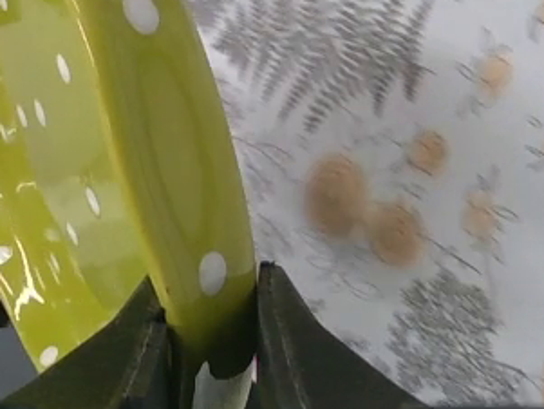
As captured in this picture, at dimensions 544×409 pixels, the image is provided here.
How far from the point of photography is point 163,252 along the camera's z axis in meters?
0.111

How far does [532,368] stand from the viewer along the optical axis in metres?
0.272

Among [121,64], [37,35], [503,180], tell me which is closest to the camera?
[121,64]

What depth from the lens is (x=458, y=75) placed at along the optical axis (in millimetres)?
301

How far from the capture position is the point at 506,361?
27.9 centimetres

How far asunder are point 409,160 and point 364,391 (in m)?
0.243

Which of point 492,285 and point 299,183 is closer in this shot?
point 492,285

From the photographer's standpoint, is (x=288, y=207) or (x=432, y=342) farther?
(x=288, y=207)

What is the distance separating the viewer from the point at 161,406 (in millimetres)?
84

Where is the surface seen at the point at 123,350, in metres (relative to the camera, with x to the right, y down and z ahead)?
(-0.020, 0.020, 0.096)

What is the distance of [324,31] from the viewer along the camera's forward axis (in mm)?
360

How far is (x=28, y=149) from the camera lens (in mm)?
238

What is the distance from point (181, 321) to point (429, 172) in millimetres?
214

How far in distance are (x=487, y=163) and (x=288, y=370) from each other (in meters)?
0.218

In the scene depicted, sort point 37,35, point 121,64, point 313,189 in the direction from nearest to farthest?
point 121,64 → point 37,35 → point 313,189

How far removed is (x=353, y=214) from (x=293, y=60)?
0.303 ft

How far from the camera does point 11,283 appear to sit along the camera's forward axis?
25.7 centimetres

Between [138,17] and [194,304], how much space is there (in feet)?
0.154

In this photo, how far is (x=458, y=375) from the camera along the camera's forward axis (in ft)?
0.966

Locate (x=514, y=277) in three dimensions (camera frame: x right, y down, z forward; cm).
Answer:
(9.2, 2.8, 27.9)

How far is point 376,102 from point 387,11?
4.2 cm

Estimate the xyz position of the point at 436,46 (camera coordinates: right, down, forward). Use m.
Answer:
(0.070, -0.068, 0.309)

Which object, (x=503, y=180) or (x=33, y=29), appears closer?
(x=33, y=29)
